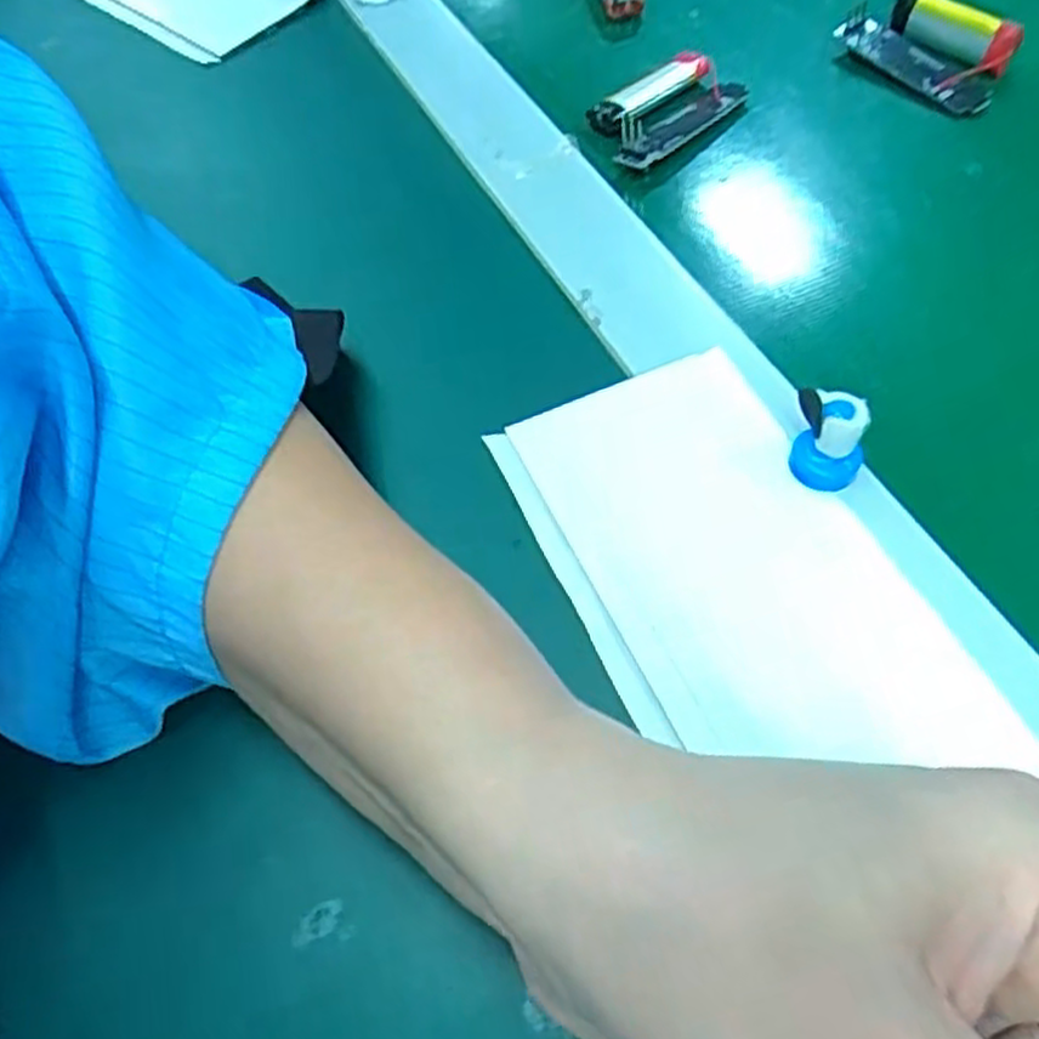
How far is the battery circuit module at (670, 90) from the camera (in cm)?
35.9
